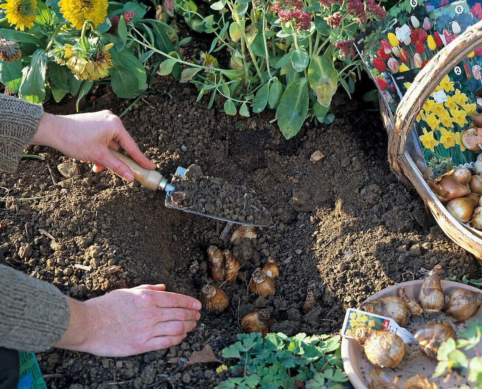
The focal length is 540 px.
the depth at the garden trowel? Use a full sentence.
Relative to the camera, the garden trowel sits at a depth of 74.6cm.
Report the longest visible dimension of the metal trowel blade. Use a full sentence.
At full length, the metal trowel blade measures close to 14.8cm.
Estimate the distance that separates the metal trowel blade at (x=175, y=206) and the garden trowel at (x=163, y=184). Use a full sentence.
The segment joining the metal trowel blade at (x=175, y=206) and the garden trowel at (x=163, y=184) has a length of 3.5cm.
